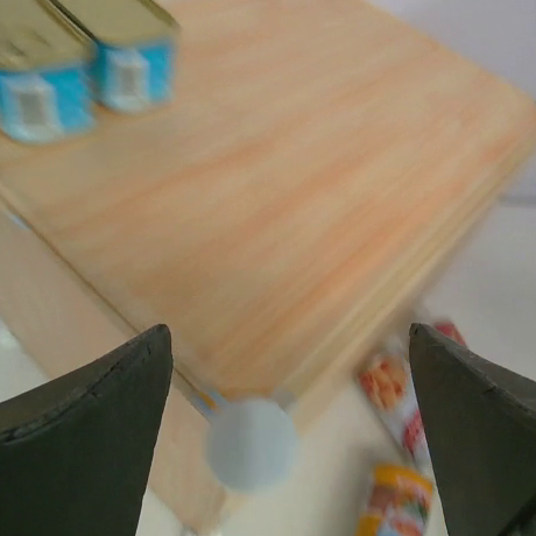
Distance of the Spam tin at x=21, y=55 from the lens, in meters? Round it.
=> 0.22 metres.
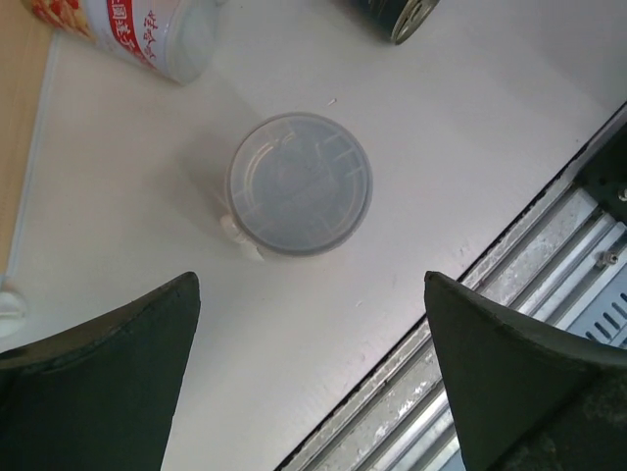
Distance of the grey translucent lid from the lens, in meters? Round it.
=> 0.17 metres.
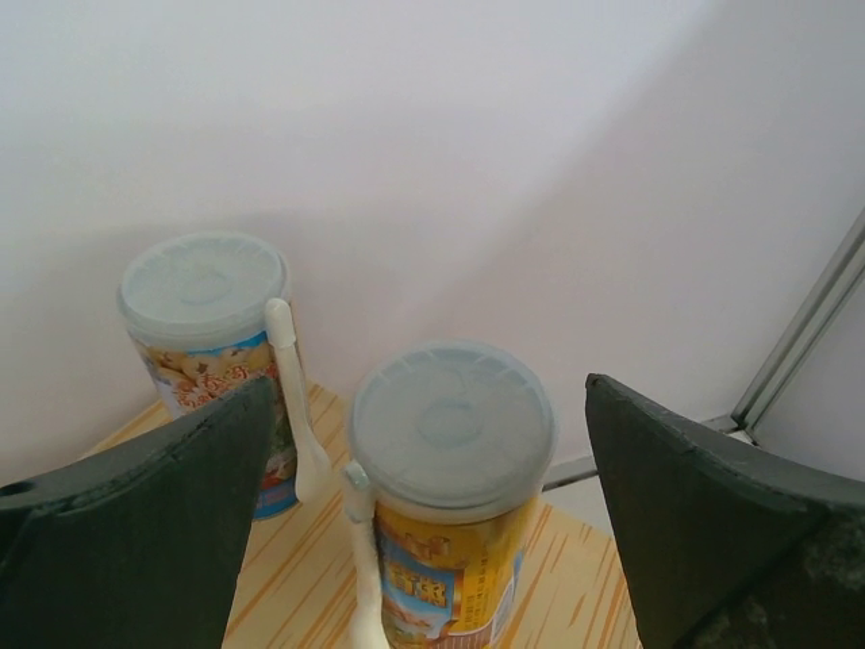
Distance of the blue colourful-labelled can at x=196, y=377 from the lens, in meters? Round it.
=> 0.20 metres.
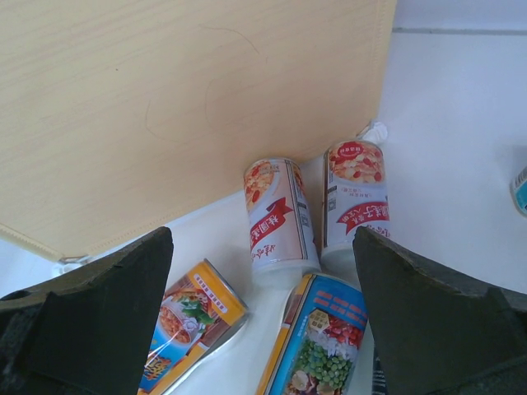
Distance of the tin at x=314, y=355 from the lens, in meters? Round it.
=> 0.24 metres.
